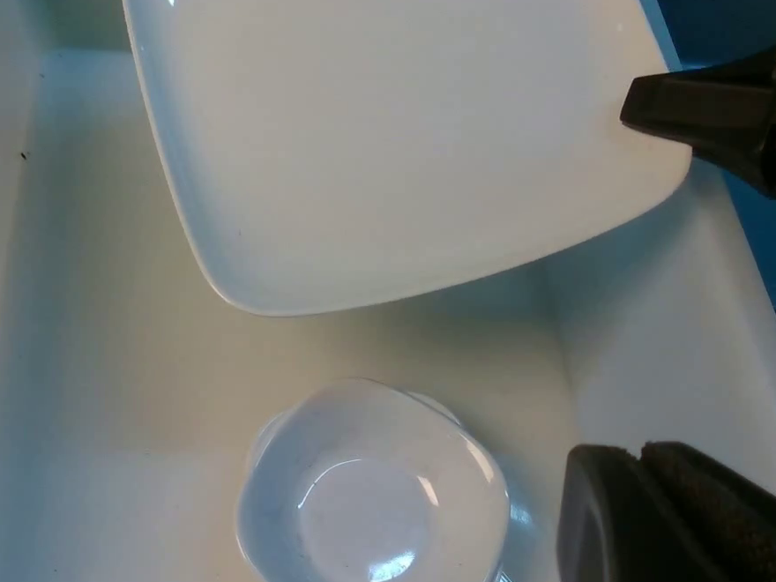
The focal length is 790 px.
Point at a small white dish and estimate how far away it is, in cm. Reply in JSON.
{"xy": [373, 506], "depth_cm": 42.8}
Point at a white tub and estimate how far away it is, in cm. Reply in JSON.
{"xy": [27, 391], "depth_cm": 43.6}
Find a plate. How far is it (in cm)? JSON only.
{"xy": [400, 152], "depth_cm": 35.4}
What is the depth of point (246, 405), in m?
0.448
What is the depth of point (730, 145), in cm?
31.2
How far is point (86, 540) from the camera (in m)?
0.401
